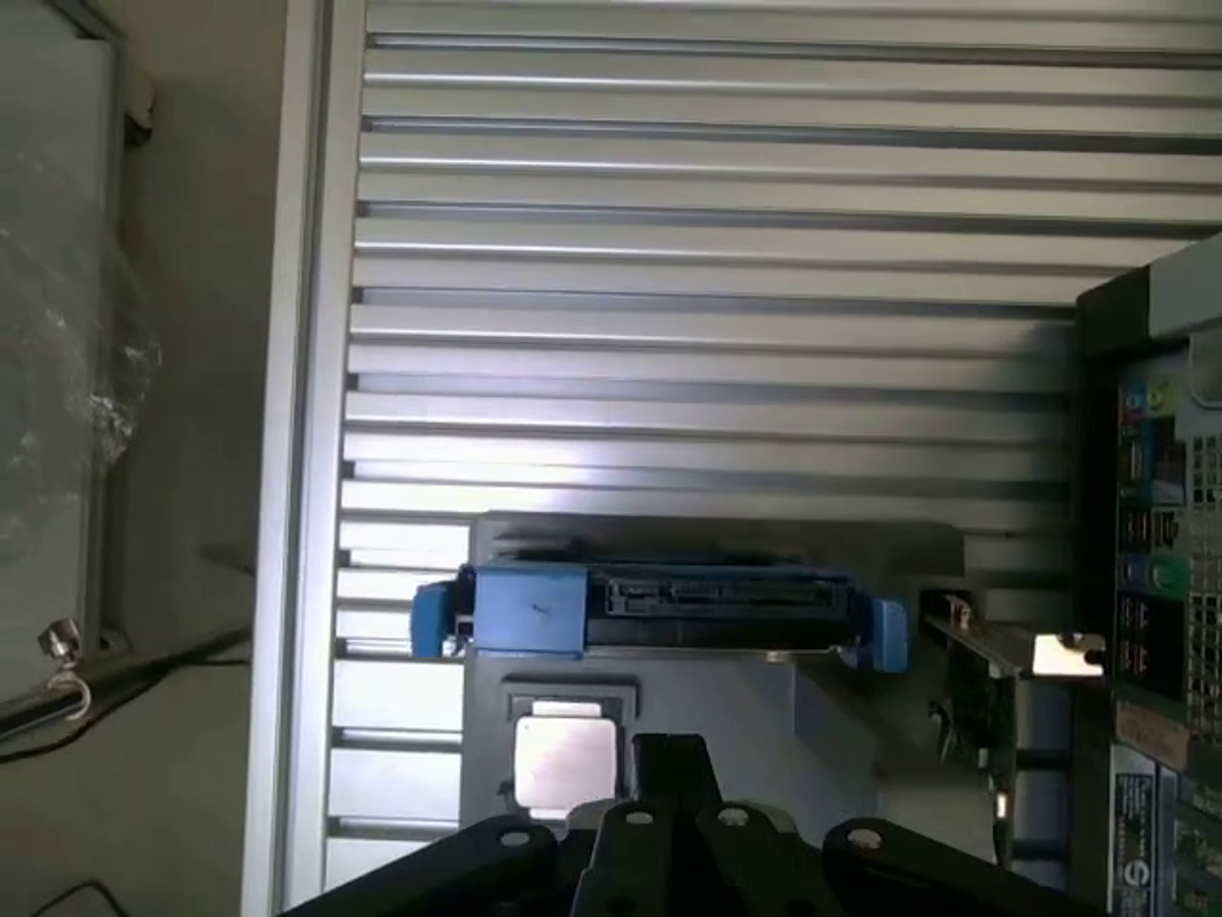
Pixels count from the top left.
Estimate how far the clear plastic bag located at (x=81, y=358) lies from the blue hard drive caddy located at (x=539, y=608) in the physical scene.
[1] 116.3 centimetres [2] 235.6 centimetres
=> 1
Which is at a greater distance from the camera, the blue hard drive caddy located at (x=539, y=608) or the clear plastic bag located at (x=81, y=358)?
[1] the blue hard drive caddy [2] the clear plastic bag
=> 2
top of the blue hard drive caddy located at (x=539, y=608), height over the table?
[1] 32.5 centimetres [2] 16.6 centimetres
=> 2
